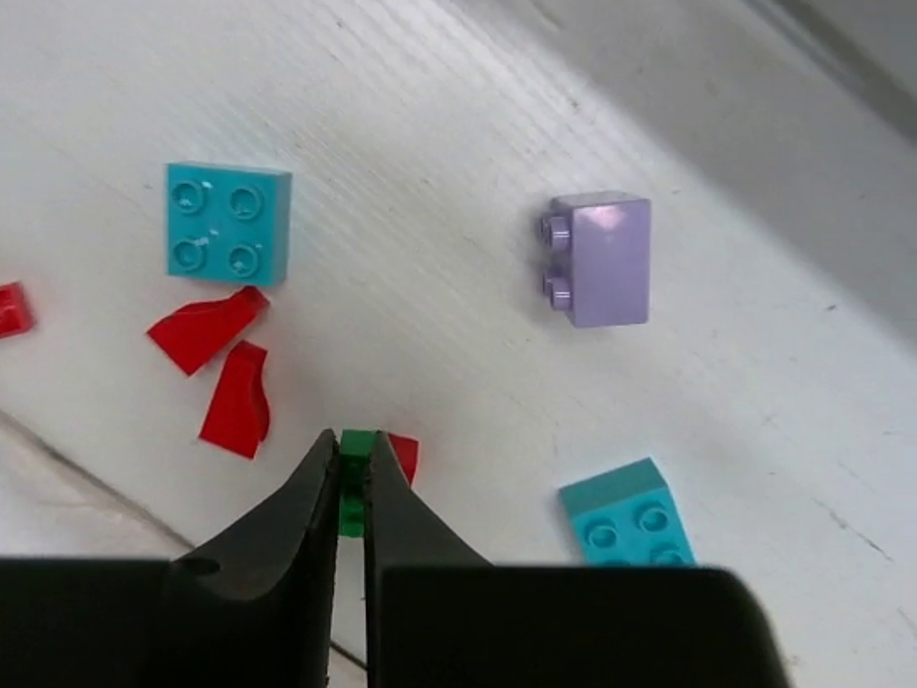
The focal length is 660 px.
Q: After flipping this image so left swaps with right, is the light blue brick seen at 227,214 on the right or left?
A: Right.
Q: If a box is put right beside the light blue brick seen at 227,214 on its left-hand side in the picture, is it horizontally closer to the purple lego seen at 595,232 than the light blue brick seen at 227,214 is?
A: No.
